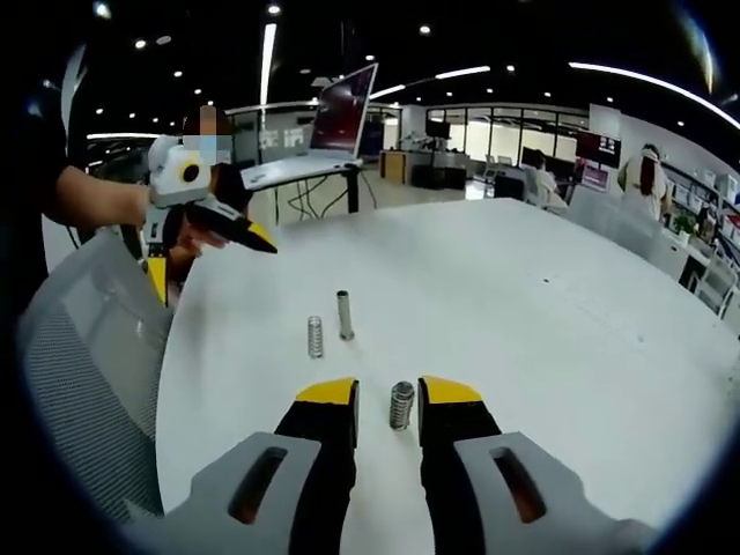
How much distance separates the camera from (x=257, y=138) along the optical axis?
4.43 metres

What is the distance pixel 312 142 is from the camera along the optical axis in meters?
0.69

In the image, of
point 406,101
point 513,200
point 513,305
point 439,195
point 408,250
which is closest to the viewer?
point 513,305

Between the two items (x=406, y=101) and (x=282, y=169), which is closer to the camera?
(x=282, y=169)

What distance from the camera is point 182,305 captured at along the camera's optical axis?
29.0 centimetres

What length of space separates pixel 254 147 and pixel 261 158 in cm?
34.9

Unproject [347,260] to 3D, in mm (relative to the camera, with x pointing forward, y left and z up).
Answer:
(420, 55, 21)

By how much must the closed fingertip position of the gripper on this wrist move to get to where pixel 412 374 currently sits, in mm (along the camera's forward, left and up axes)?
(94, -27, -35)

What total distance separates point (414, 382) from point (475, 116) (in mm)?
6443

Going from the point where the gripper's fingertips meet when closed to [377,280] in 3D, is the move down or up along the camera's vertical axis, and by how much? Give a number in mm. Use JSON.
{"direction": "up", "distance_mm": 51}

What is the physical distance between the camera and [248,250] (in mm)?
464

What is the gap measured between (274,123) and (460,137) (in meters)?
4.45

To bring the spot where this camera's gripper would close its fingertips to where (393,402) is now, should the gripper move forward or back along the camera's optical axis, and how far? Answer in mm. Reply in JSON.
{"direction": "forward", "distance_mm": 28}

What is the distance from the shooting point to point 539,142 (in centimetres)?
405.9

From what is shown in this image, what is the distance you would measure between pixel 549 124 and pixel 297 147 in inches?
225.57

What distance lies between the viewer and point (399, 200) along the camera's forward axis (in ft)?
12.57

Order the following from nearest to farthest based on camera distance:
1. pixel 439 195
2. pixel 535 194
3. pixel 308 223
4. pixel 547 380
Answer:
1. pixel 547 380
2. pixel 308 223
3. pixel 535 194
4. pixel 439 195

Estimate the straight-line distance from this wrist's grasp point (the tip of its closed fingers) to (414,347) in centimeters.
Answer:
12.9

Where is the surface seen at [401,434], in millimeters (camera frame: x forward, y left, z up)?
(164, -18, -128)

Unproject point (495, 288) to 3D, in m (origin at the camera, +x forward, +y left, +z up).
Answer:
(0.346, -0.178, -0.024)

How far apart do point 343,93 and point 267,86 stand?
540.1 cm

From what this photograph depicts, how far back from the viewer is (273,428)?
0.524ft

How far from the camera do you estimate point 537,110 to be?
3737 mm

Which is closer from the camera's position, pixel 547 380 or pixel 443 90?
pixel 547 380

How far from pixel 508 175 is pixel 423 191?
5.811 feet

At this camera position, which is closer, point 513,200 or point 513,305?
point 513,305

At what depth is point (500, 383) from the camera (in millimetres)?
201
